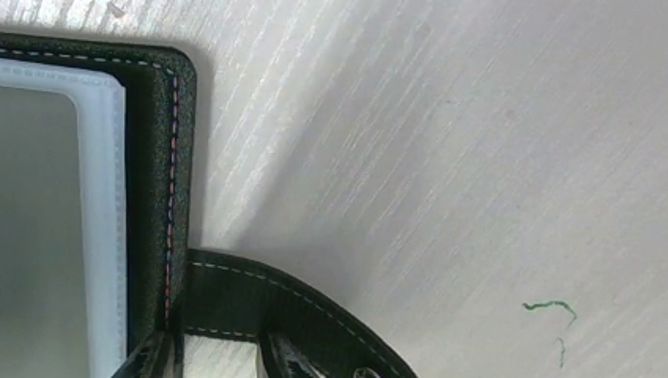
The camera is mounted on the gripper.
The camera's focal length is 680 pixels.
[request] The point at (613, 320) or the point at (85, 71), which one's closer?
[reply] point at (85, 71)
[request] hey which is further back, the point at (555, 203) or the point at (120, 95)
[reply] point at (555, 203)
[request] Where along the depth axis is the point at (100, 148), counting from the camera? Answer in cm. Digits only.
[reply] 11.9
[request] Let me know whether the point at (653, 207) is farther from the camera than 21 cm. Write 1 for yes and 0 for no.
[reply] 0
[request] Tell me the distance from the camera to the point at (322, 137). Answer in cm. Digits only.
[reply] 13.2
